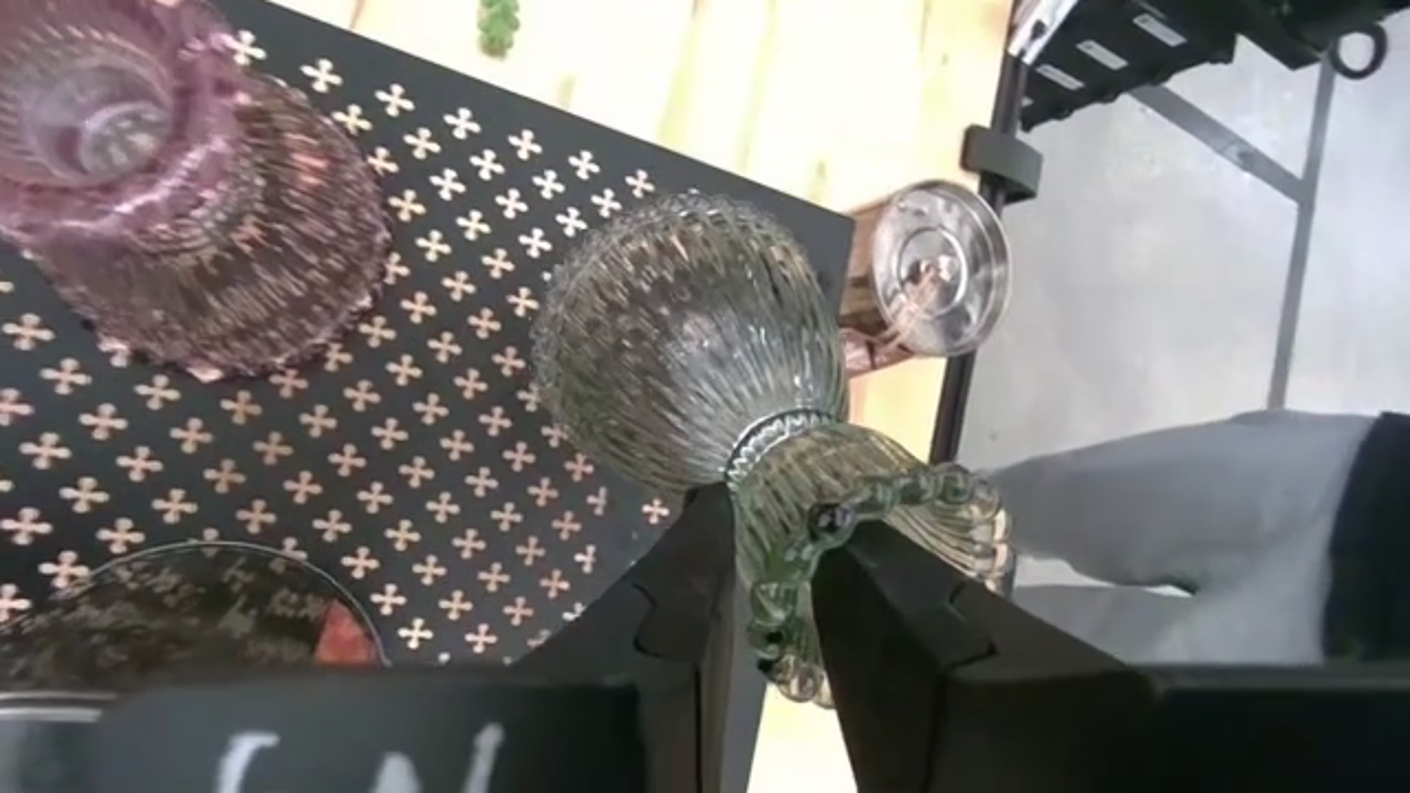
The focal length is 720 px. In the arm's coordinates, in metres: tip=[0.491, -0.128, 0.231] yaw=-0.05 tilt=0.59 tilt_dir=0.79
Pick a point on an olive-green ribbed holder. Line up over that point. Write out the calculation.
Olive-green ribbed holder: at (686, 331)
Where the gripper would land: (605, 498)
Error right in the image ≈ -0.010 m (measured parallel to the ground, though from here the point appears right of the landing spot)
Error up in the image ≈ 0.032 m
Image right, in the arm's axes = (cos(yaw), sin(yaw)) = (cos(-0.05), sin(-0.05)) = (0.999, -0.050)
Image up, in the arm's axes = (-sin(yaw), cos(yaw)) = (0.050, 0.999)
Move = error right · image right + error up · image up = -0.010 · (0.999, -0.050) + 0.032 · (0.050, 0.999) = (-0.008, 0.032) m
Goal = tip + move = (0.491, -0.128) + (-0.008, 0.032) = (0.483, -0.096) m
Distance to move = √((-0.008)² + 0.032²) = 0.033 m
Already lined up (within 0.02 m)? 0.033 ≥ 0.02, so no
